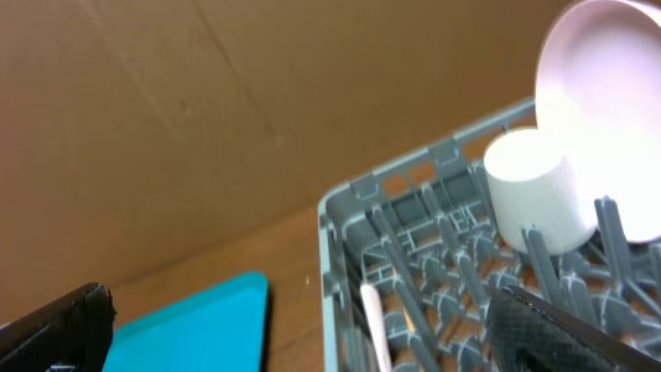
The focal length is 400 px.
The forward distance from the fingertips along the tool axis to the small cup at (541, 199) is 0.19 metres.
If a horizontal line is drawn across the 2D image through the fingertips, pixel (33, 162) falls above it.
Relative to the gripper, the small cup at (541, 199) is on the right.
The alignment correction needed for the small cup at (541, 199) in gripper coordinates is 0.18 metres to the right and 0.08 metres down.
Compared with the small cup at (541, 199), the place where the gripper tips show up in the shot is lower.
